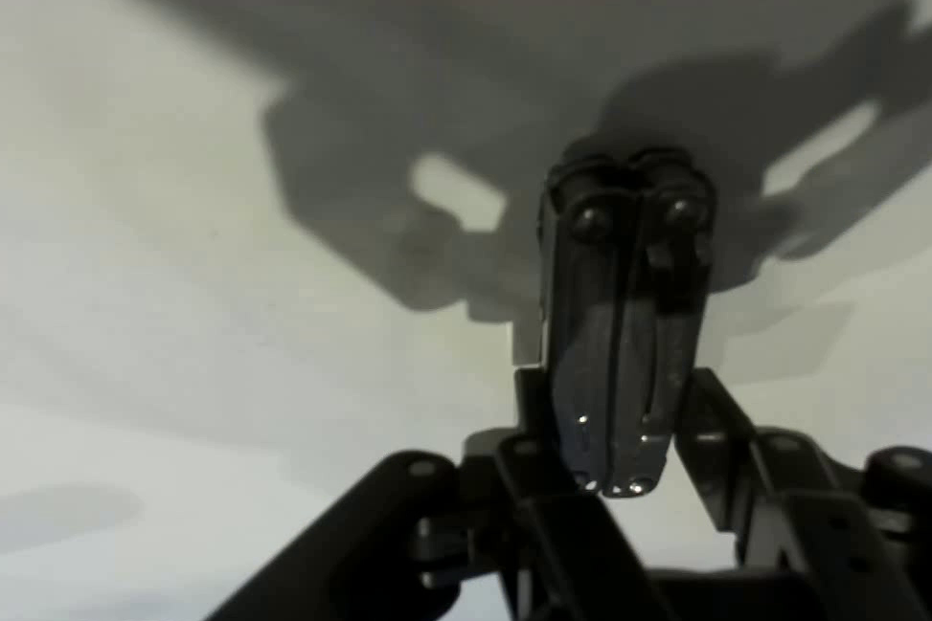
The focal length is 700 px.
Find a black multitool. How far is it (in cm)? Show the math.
Position in the image: (622, 306)
Opposite edges: (543, 314), (700, 327)
Span in the image = sqrt((700 - 543)^2 + (327 - 314)^2) = 158 px
Physical span: about 3.2 cm
Distance = focal length * physical span / span in the image = 700 * 3.2 / 158 = 14.2 cm
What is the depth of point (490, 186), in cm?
14.1
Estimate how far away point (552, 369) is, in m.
0.15
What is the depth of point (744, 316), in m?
0.19
